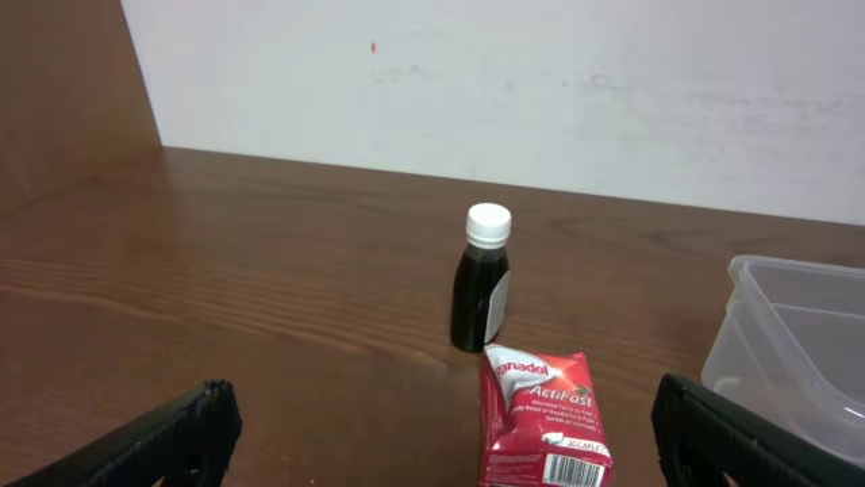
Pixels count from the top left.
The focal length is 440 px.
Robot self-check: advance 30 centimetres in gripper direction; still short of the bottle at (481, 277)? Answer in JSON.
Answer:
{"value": false}
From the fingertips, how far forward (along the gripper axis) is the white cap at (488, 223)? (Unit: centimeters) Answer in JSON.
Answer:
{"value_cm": 19.8}
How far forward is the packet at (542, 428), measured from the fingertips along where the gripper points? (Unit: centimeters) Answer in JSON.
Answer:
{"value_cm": 10.1}
